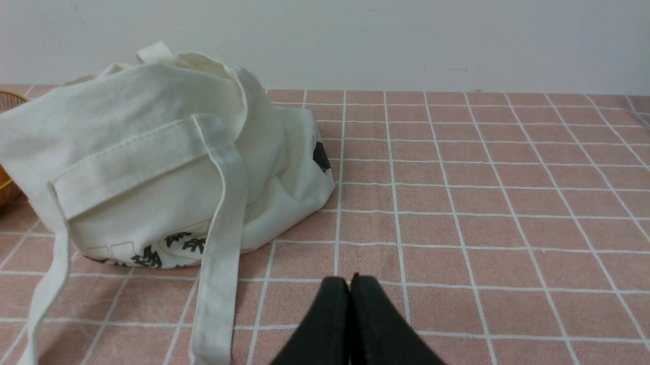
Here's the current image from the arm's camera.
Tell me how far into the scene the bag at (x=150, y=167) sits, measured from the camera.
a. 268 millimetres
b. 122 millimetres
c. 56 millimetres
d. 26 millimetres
a
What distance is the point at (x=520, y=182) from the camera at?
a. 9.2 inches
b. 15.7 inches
b
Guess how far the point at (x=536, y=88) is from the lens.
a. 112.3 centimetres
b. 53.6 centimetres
b
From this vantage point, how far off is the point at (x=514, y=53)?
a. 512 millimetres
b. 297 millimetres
a
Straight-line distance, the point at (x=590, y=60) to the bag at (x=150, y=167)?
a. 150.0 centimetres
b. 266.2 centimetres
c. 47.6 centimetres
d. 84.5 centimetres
c
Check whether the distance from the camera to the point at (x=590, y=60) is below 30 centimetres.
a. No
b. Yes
a
